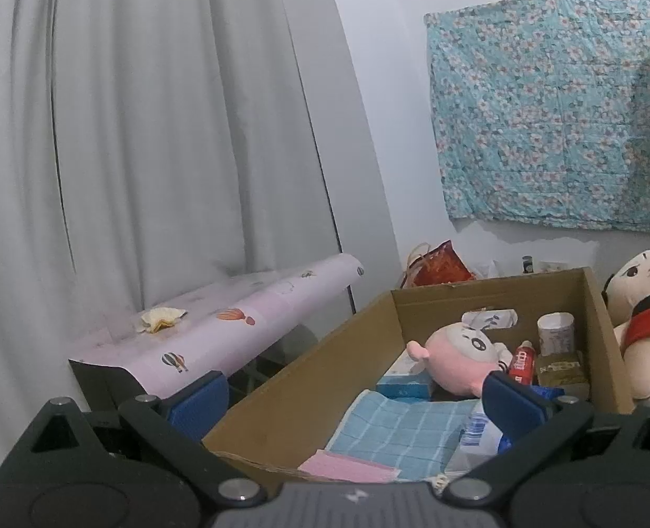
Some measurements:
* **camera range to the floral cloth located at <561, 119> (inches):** 52.4
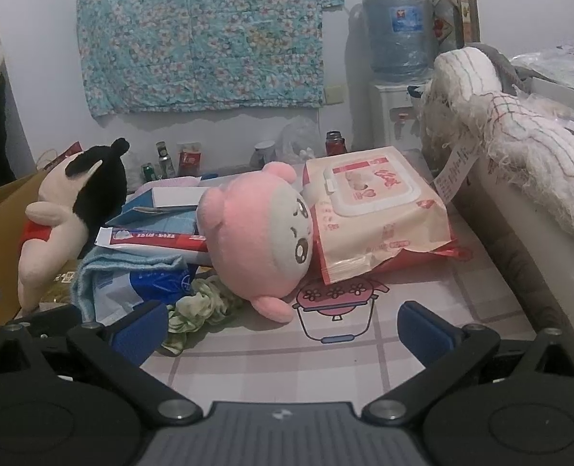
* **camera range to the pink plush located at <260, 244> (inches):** 9.5
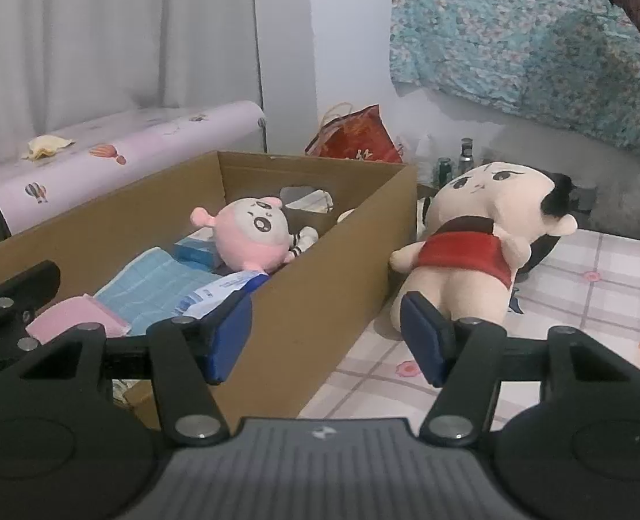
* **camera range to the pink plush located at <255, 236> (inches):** 17.2
